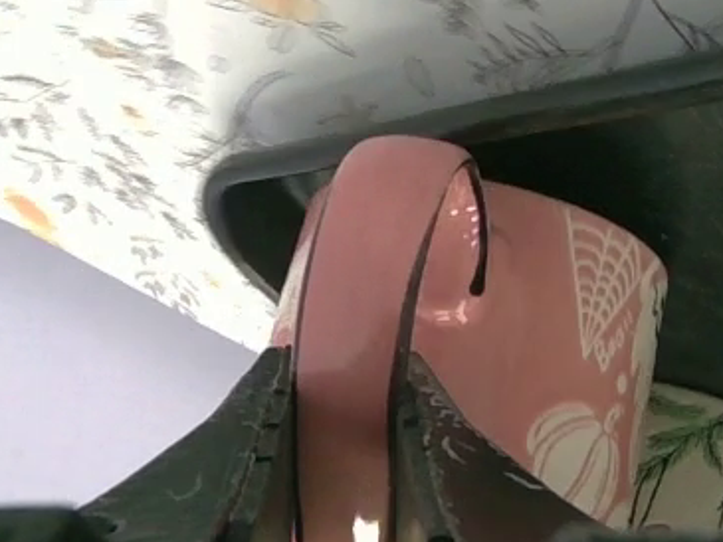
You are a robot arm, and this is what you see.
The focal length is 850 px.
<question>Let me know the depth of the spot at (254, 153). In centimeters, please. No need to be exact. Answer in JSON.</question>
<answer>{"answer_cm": 20}</answer>
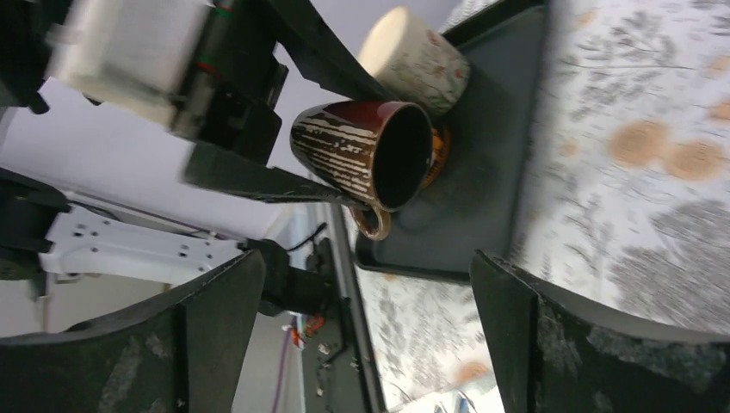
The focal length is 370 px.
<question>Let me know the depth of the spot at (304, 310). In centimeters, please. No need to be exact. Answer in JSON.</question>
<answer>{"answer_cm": 52}</answer>
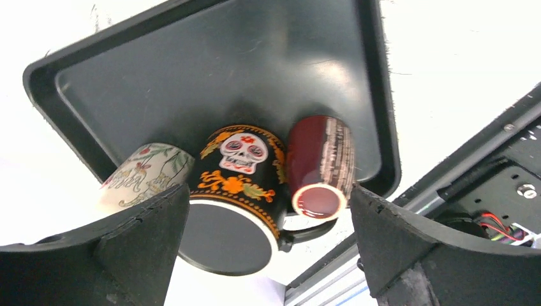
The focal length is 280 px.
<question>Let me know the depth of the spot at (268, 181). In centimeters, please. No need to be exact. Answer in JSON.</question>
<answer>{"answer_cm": 24}</answer>
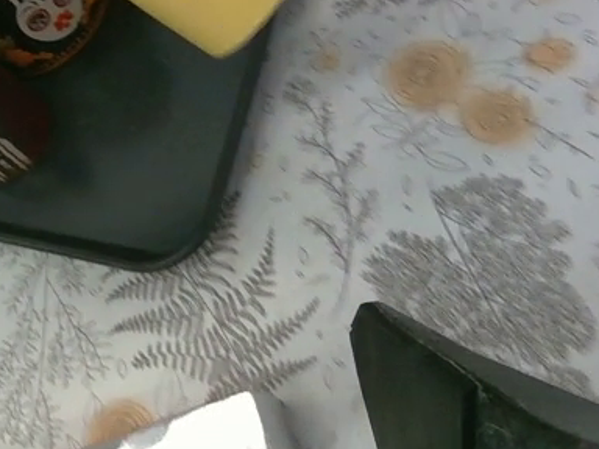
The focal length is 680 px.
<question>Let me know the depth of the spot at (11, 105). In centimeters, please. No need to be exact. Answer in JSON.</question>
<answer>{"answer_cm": 37}</answer>
